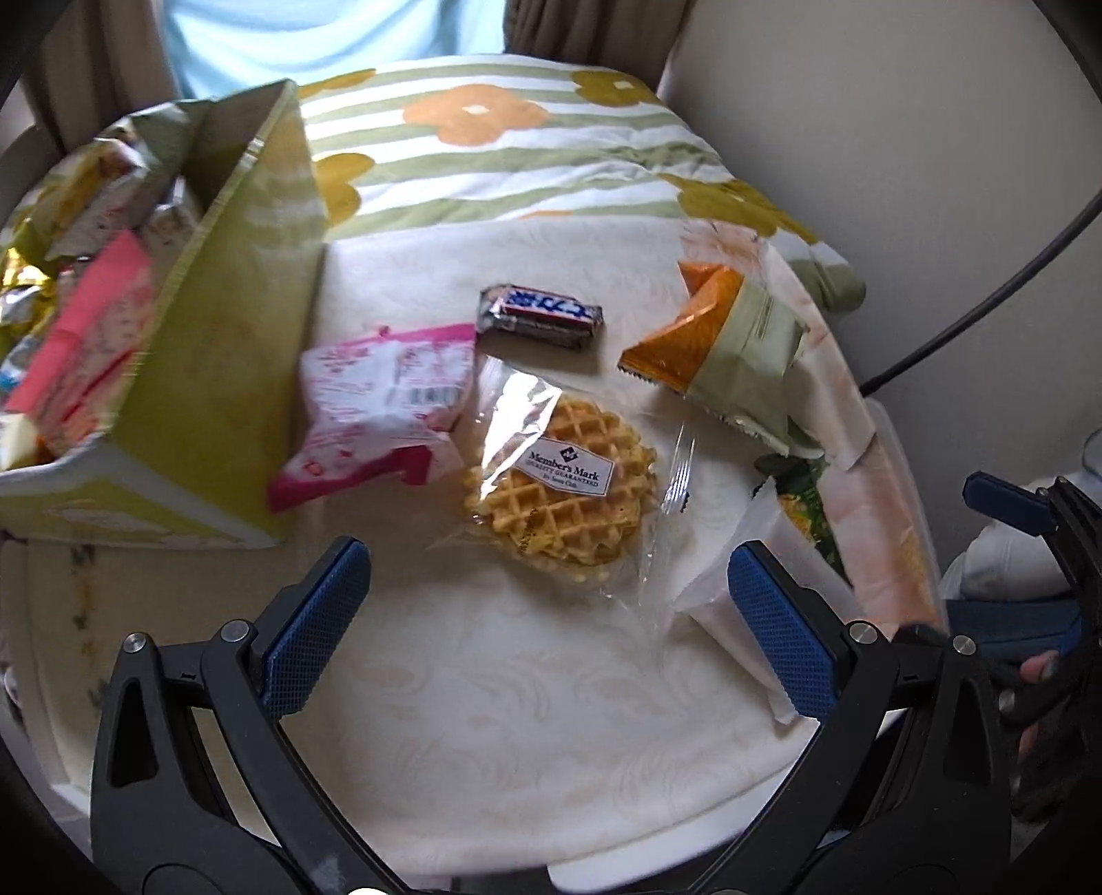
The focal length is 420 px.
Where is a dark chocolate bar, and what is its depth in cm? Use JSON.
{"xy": [541, 319], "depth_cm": 24.4}
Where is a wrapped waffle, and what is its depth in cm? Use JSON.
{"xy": [562, 482], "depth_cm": 19.0}
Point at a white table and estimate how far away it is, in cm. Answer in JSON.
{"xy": [483, 723], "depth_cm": 16.6}
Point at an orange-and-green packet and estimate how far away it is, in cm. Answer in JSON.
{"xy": [724, 352], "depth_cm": 21.4}
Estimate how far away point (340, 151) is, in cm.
60.7
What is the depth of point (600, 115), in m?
0.747
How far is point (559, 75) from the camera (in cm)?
83.0
